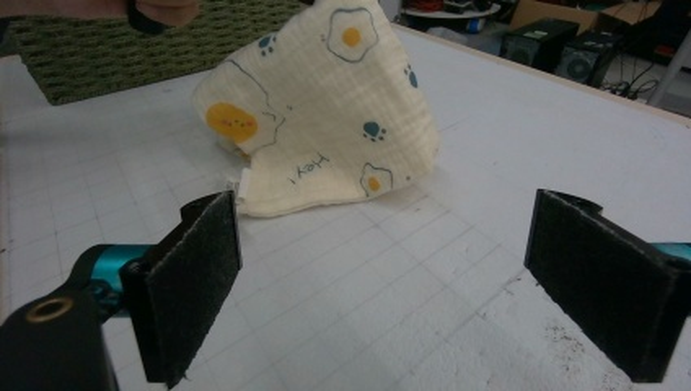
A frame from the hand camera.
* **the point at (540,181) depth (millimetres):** 259
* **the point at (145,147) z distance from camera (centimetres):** 30
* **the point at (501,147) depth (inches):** 12
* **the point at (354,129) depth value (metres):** 0.23
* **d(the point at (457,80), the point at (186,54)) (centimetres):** 31
